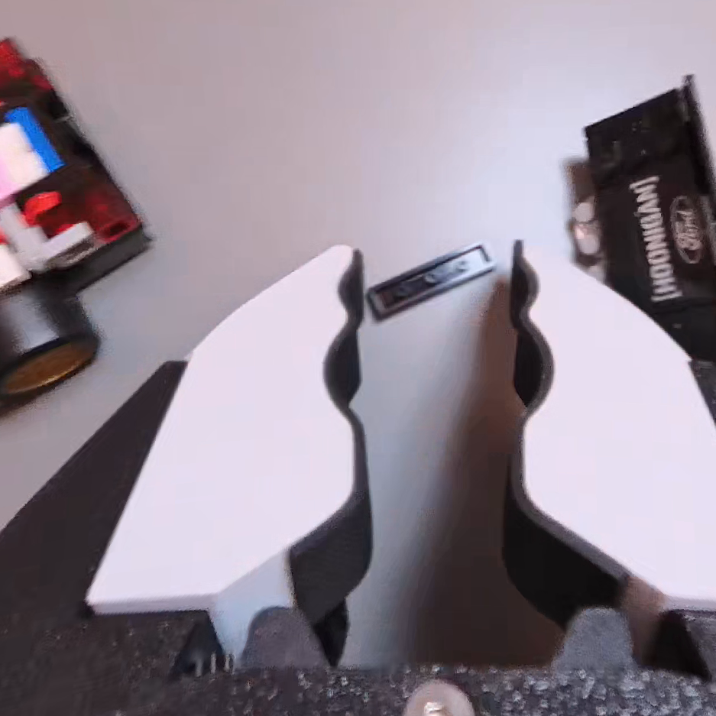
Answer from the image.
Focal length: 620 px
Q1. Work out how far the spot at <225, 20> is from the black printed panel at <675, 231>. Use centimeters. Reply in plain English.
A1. roughly 12.5 centimeters

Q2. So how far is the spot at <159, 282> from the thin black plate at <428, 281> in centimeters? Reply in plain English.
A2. Close to 6.4 centimeters.

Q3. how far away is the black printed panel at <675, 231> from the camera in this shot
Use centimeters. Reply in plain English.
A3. Roughly 12.3 centimeters.

